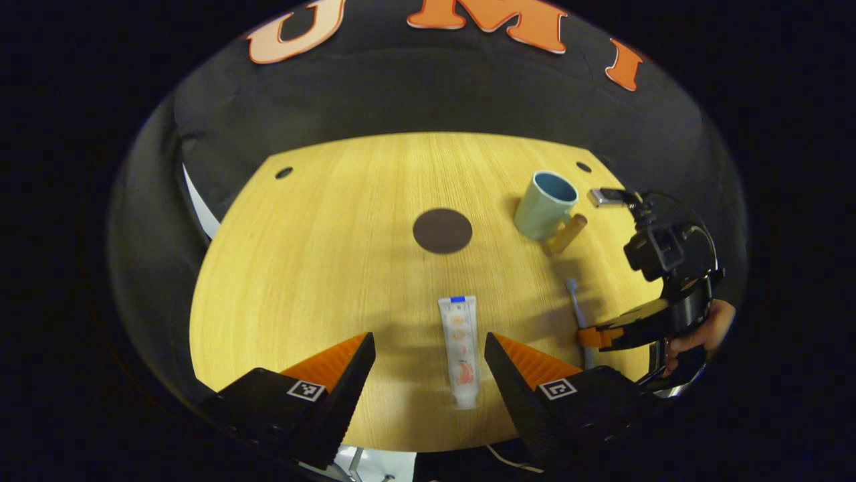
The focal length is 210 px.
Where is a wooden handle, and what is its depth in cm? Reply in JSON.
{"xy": [578, 221], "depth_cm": 23.4}
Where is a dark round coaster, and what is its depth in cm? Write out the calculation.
Position in the image: (441, 226)
Edge pixels: (412, 230), (471, 230)
Size in the image = 471 - 412 = 59 px
Physical size ≈ 9.5 cm
Depth = focal length × physical size / size in the image = 210 × 9.5 / 59 = 33.8 cm
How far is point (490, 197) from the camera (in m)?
0.388
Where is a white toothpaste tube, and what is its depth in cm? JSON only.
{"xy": [465, 372], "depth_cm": 20.2}
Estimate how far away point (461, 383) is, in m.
0.194
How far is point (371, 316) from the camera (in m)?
0.258
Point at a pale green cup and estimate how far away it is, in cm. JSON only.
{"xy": [557, 193], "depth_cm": 29.7}
